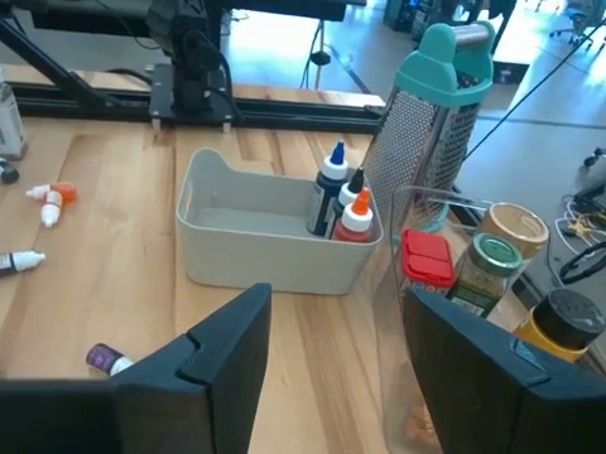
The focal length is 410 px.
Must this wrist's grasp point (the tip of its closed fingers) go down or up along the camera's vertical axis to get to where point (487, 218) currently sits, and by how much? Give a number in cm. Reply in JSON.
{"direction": "up", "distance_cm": 2.7}

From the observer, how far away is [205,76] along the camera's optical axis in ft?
2.049

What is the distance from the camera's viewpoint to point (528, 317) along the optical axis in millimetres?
333

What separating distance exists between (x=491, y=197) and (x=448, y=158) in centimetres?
211.7

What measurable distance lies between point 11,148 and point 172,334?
33.1cm

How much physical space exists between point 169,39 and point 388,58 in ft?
12.498

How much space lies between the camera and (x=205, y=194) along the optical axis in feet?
1.569

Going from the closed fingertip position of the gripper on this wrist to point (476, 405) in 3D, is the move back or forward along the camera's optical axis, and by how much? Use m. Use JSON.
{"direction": "back", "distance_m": 0.039}

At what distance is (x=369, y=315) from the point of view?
421 mm

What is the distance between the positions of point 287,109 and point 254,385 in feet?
2.257

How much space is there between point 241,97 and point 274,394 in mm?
542

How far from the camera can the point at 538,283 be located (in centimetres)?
47.2

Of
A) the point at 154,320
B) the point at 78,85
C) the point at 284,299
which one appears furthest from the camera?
the point at 78,85

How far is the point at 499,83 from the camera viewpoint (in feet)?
12.896

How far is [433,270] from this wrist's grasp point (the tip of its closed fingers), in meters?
0.276

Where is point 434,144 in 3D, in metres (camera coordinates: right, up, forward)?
(0.147, 0.092, 0.454)

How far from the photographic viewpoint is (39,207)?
18.07 inches

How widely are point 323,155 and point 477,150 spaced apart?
2.526m

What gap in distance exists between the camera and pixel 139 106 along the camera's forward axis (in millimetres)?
633

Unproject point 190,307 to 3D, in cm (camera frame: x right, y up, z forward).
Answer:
(-10.7, -7.6, 39.1)

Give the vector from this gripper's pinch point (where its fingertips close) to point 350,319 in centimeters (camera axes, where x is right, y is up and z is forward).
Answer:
(3.6, -7.5, 30.5)

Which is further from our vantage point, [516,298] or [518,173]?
[518,173]

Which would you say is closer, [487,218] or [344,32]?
[487,218]

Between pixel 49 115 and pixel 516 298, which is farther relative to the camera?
pixel 49 115

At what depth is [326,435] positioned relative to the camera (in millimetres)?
320

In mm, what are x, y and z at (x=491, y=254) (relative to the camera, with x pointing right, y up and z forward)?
(165, -24, 355)

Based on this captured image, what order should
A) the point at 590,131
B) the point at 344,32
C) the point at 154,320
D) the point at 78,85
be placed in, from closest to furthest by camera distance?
the point at 154,320, the point at 78,85, the point at 590,131, the point at 344,32
